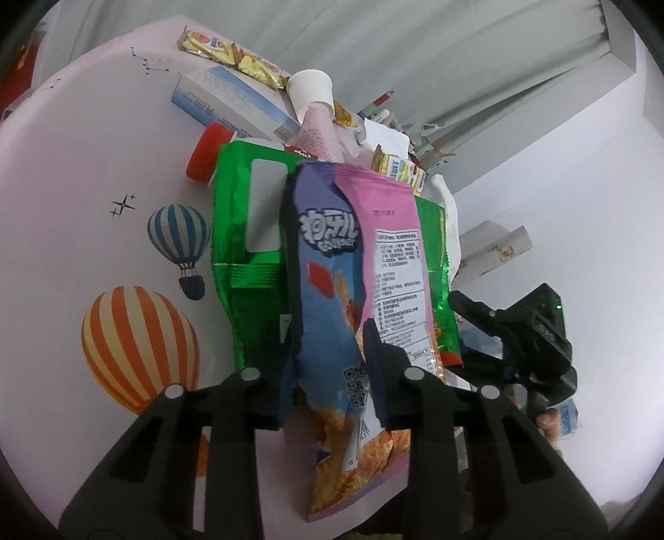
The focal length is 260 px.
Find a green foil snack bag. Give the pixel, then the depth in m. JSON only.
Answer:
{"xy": [245, 232], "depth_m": 0.118}

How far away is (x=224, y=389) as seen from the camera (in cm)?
6.8

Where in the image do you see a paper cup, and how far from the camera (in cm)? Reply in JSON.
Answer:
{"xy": [310, 89], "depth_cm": 30.4}

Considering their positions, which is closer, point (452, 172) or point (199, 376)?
point (199, 376)

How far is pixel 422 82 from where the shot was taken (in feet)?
3.31

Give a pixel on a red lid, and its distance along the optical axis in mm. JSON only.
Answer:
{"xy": [206, 153], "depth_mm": 137}

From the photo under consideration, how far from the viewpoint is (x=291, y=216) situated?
115mm

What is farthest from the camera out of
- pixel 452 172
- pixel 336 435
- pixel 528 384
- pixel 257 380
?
pixel 452 172

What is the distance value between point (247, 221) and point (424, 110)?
1.46 metres

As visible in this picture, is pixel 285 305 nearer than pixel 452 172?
Yes

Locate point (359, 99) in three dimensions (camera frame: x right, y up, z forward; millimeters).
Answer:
(127, 731, 977)

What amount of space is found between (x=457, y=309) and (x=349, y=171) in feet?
0.47

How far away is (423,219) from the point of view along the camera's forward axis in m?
0.21

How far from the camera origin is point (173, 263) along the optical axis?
0.12 meters

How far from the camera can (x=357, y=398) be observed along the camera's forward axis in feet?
0.35

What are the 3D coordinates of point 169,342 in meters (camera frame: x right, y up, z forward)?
(-0.078, -0.039, 0.102)

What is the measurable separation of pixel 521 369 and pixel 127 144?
36.6 cm

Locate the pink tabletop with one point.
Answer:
[83, 187]

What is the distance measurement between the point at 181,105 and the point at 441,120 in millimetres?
1508

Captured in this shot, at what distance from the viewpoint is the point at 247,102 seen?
0.20 meters

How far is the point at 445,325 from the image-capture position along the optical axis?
0.20 meters
